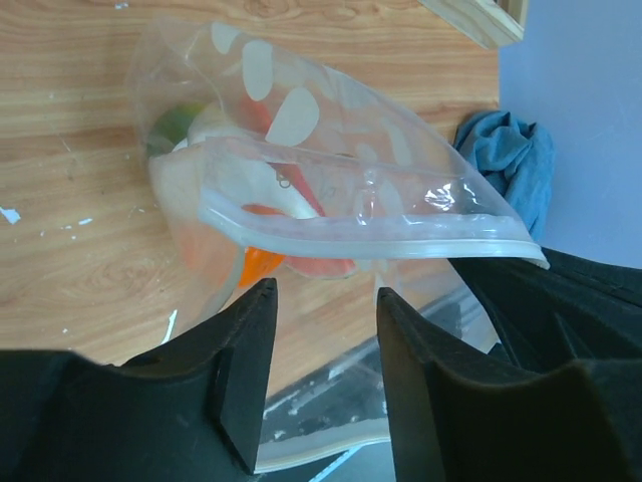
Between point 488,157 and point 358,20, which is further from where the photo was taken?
point 488,157

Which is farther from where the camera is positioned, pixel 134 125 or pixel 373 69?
pixel 373 69

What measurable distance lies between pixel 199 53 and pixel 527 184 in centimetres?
43.6

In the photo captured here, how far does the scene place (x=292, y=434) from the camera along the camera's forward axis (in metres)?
0.423

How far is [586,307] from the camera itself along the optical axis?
0.377 feet

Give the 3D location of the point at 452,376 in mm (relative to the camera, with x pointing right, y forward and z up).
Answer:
(21, 66, -22)

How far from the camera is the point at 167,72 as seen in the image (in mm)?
290

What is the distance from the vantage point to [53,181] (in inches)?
10.17

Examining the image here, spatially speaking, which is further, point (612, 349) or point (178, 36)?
point (178, 36)

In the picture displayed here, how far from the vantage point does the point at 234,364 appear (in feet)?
0.292

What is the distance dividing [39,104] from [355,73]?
28.5 cm

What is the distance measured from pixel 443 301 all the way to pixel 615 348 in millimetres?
468

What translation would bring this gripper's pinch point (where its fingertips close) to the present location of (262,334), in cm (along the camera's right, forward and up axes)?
(-2.0, -2.3, -1.1)

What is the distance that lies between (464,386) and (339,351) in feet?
1.342

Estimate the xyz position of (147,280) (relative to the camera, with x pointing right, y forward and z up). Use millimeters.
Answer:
(-140, 306, -28)

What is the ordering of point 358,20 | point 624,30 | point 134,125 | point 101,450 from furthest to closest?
point 624,30, point 358,20, point 134,125, point 101,450

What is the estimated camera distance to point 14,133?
0.796 ft

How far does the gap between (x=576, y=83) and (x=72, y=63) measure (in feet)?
2.040

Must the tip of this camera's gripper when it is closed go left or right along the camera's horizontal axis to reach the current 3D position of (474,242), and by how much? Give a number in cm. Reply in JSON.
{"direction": "right", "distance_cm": 4.2}

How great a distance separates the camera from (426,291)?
0.547 m

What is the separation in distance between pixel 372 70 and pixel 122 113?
26.3cm

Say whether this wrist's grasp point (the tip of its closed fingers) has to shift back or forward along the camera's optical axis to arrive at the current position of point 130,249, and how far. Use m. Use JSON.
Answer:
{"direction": "forward", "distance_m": 0.146}

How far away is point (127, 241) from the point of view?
29.3cm

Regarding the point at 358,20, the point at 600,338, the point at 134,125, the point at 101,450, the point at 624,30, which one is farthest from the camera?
the point at 624,30

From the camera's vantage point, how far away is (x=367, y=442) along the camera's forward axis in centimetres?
50.5

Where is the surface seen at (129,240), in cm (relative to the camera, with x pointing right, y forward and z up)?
(-14.9, 29.4, 0.3)

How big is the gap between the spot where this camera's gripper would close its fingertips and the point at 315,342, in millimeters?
292
